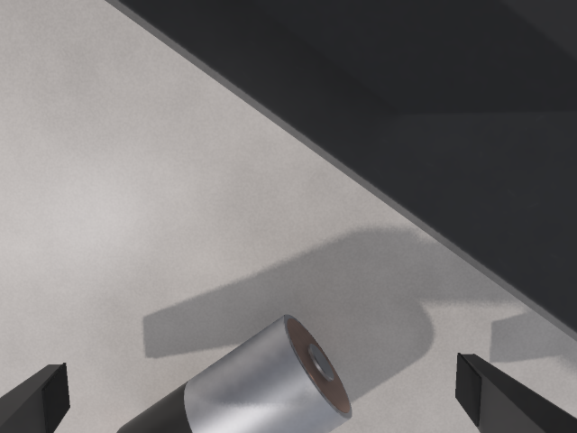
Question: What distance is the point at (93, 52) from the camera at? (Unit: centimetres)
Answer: 14.6 cm

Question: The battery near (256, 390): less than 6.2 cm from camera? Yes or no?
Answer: No

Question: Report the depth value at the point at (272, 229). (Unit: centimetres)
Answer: 15.6 cm

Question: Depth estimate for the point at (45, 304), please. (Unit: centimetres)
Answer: 16.0 cm

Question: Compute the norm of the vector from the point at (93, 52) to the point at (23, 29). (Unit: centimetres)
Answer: 2.0 cm

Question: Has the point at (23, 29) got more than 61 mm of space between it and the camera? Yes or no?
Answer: Yes

